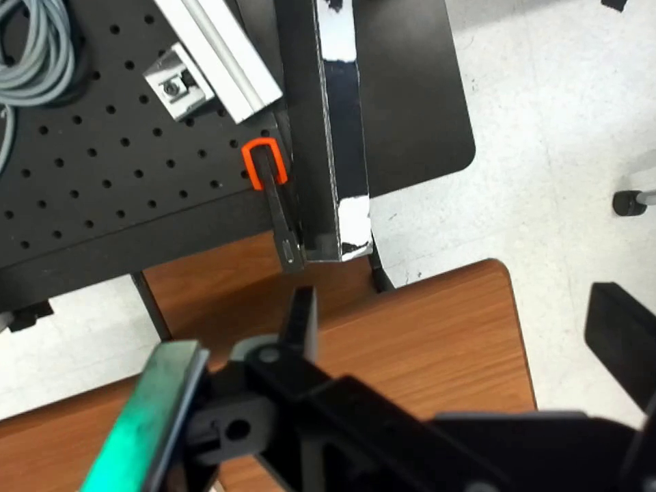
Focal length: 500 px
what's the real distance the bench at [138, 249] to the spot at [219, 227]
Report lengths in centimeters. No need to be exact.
7 cm.
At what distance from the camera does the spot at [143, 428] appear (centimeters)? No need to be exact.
10 cm.
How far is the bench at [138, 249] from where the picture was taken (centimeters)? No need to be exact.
44 cm.
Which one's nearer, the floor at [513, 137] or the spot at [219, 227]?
The spot at [219, 227].
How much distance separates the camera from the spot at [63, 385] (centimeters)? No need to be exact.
128 cm.
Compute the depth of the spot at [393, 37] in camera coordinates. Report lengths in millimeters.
408 mm.
